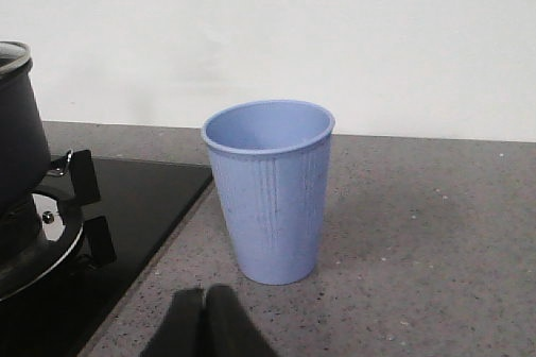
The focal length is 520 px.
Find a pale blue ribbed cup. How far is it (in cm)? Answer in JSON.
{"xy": [269, 190], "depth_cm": 29.8}
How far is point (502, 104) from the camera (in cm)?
49.9
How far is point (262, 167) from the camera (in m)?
0.29
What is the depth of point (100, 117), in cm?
67.0
